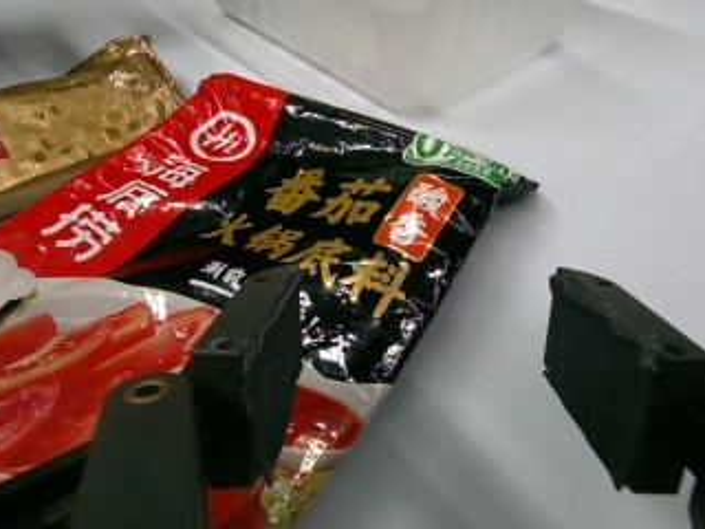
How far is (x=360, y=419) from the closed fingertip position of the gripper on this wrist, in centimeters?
3.5

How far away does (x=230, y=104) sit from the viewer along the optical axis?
0.20m

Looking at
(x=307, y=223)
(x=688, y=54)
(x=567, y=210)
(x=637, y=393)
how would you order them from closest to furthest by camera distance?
(x=637, y=393) → (x=307, y=223) → (x=567, y=210) → (x=688, y=54)

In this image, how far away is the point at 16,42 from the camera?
0.34 m

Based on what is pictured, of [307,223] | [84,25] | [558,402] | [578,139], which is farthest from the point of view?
[84,25]

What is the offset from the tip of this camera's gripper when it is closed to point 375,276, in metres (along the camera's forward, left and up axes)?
(0.027, 0.008, 0.003)

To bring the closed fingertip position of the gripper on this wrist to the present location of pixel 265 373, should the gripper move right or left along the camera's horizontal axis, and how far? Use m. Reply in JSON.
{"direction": "left", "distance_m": 0.028}

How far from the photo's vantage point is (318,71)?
0.27 m

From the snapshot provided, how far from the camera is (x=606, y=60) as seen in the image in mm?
257

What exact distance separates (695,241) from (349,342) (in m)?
0.14

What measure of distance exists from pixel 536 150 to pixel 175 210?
0.15 m

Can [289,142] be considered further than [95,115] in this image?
No

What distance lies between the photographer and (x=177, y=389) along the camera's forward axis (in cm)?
6.5

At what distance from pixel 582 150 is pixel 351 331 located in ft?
0.48

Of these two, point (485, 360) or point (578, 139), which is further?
point (578, 139)

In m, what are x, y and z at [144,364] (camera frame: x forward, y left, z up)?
(0.128, 0.054, -0.026)

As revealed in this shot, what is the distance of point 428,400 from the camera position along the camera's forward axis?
14.1 cm

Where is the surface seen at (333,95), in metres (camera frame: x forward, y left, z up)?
(0.254, 0.010, 0.089)

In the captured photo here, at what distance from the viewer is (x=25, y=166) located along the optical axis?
0.21m

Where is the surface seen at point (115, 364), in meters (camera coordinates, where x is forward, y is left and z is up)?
(0.128, 0.061, -0.026)

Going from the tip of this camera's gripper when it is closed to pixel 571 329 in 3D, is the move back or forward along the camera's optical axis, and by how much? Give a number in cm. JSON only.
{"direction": "back", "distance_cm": 2.4}

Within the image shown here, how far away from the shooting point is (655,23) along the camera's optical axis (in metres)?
0.28

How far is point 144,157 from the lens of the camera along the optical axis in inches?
7.44

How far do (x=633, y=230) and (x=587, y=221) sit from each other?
0.02m

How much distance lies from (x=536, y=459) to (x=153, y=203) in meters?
0.15

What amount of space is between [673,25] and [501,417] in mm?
280

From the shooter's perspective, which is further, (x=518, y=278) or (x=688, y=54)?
(x=688, y=54)
